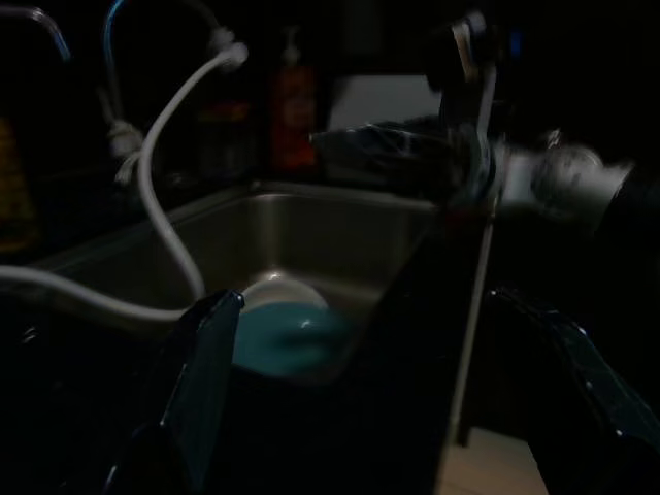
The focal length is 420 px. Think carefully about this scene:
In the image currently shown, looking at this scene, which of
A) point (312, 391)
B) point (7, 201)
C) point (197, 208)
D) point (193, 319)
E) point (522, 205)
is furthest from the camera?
point (197, 208)

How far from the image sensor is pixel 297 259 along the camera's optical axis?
0.836 meters

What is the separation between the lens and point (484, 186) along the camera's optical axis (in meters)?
0.333

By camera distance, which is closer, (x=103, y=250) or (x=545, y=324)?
(x=545, y=324)

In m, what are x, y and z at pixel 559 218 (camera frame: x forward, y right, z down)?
(0.347, 0.185, -0.019)

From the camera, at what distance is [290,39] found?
0.804 metres

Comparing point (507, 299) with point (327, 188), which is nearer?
point (507, 299)

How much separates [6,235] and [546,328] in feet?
1.882

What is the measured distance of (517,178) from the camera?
343 mm

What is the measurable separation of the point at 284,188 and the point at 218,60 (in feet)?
1.023

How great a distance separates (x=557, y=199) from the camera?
0.338 m

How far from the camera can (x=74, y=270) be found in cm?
49.9

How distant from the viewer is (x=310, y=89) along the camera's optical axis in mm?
857

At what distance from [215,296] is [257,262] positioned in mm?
735

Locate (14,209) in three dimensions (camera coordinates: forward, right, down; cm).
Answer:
(47.2, -36.6, -3.5)

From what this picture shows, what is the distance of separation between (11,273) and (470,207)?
46.3cm

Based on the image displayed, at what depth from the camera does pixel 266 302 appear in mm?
657

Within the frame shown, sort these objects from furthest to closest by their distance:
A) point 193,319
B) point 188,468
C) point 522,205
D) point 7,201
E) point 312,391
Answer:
point 7,201
point 522,205
point 312,391
point 193,319
point 188,468

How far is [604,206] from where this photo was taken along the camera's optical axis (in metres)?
0.327

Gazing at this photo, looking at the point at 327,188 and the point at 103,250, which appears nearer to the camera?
the point at 103,250

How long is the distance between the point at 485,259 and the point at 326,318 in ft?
0.983

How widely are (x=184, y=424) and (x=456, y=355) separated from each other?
9.41 inches

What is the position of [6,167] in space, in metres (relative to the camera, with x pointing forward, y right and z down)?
(0.455, -0.362, -0.080)
